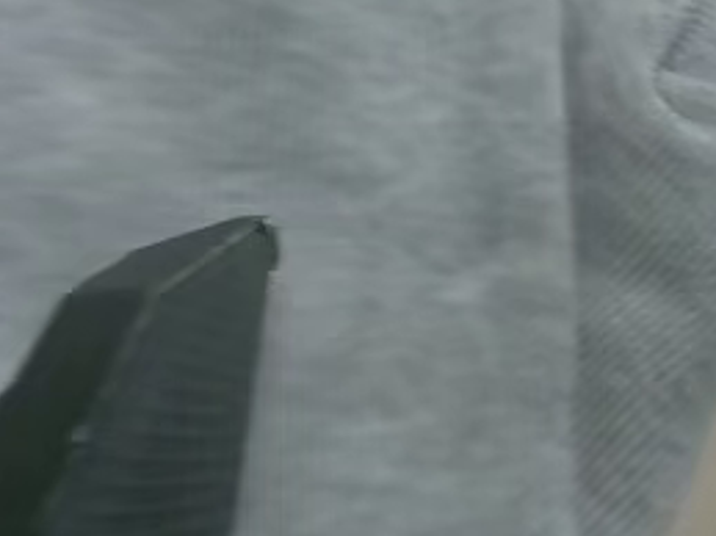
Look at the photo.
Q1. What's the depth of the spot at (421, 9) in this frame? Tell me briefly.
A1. Looks like 0.11 m.

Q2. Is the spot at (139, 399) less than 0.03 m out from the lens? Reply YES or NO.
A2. NO.

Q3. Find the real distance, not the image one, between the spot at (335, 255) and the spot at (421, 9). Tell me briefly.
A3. They're about 0.03 m apart.

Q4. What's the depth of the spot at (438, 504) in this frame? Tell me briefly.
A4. The camera is 0.10 m from the spot at (438, 504).

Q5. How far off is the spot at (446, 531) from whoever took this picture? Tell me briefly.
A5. Somewhere near 0.10 m.

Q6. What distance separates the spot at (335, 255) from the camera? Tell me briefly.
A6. I'd say 0.11 m.

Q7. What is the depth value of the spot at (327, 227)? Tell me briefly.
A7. Looks like 0.11 m.

